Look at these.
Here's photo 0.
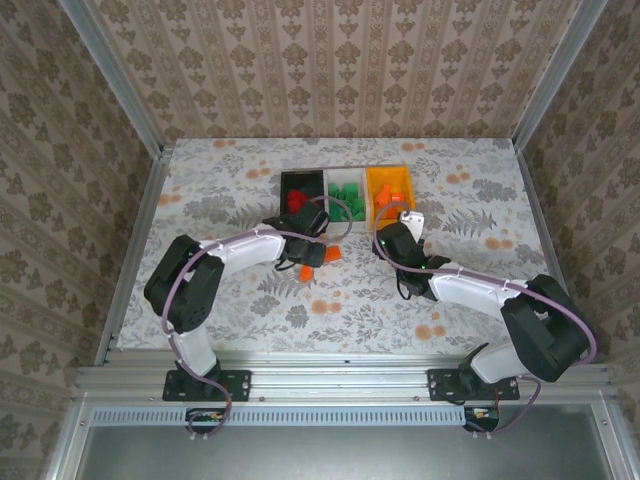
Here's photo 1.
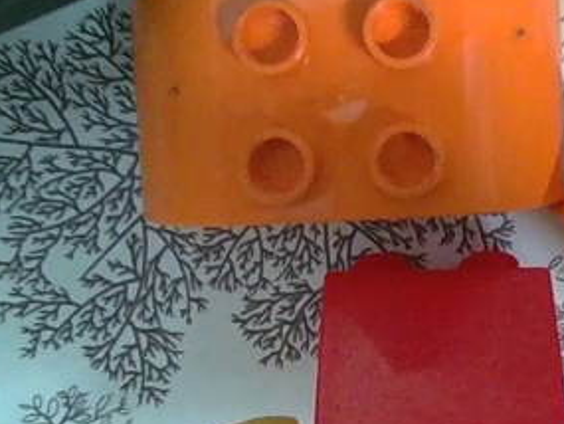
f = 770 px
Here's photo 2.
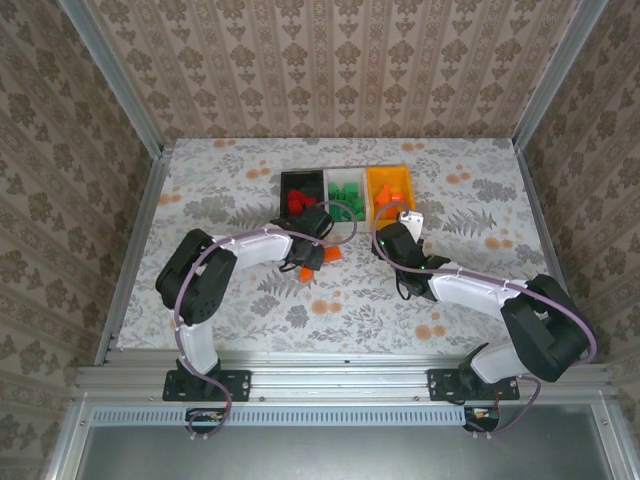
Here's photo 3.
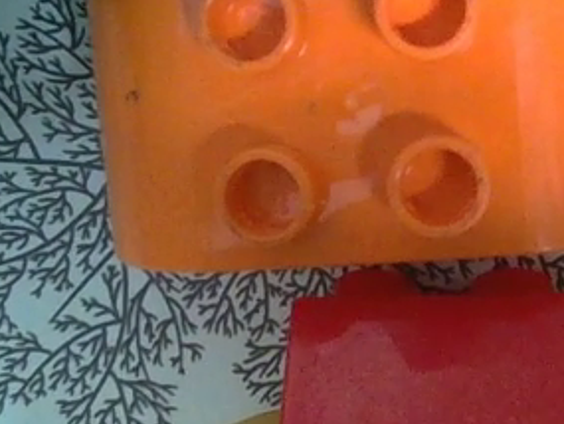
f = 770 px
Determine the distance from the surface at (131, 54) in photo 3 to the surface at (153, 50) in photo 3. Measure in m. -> 0.003 metres
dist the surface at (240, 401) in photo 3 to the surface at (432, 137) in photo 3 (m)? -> 0.049 metres
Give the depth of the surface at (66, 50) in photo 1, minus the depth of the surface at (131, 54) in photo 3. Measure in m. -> 0.045 metres
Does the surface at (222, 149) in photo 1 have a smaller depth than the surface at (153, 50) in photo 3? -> no
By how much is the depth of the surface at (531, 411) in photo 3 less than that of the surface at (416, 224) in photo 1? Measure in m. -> 0.044 metres
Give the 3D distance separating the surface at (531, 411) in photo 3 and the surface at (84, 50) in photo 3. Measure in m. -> 0.067 metres
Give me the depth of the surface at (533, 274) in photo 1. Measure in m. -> 0.097 metres
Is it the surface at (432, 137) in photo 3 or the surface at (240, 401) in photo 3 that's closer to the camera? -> the surface at (432, 137) in photo 3
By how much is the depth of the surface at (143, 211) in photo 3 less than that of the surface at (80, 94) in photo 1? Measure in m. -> 0.041 metres
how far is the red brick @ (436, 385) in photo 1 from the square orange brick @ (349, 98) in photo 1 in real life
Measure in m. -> 0.037 metres
